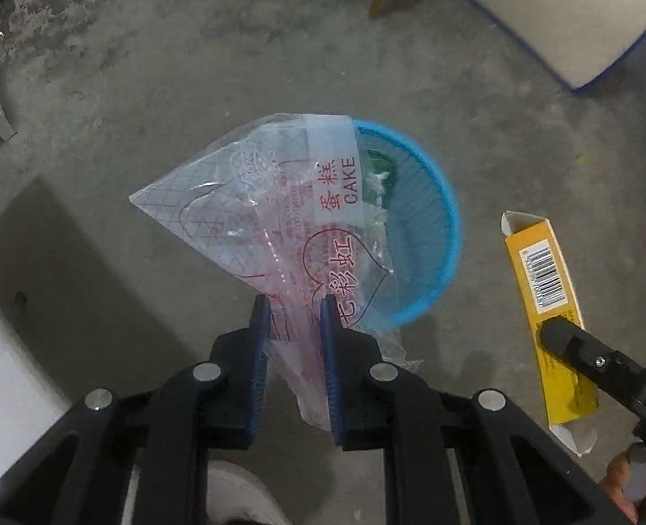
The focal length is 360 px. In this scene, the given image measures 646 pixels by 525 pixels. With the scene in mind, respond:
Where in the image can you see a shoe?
(249,521)

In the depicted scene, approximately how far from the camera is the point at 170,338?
0.523 metres

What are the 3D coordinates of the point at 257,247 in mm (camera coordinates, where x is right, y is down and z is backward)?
(-25, -6, -133)

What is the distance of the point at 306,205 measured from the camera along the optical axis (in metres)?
0.132

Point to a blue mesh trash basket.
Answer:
(433, 222)

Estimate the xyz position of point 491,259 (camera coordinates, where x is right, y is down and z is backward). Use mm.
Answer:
(341, 2, -662)

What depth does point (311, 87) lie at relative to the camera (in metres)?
0.667

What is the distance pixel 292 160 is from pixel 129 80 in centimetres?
70.0

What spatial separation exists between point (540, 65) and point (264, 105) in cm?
92.6

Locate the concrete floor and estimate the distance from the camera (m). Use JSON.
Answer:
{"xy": [180, 44], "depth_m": 0.635}

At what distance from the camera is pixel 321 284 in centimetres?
13.7

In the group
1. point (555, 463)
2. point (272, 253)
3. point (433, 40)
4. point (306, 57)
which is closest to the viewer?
point (555, 463)

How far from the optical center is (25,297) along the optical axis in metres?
0.472

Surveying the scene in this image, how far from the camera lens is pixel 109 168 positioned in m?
0.555

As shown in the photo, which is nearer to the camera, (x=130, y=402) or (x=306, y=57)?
(x=130, y=402)

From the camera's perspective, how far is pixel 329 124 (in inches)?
5.13

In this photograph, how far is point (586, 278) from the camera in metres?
0.714

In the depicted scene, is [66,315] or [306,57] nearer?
[66,315]

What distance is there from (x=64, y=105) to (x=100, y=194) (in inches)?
10.20

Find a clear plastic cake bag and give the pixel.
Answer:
(261,205)

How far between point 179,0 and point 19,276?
75.5cm
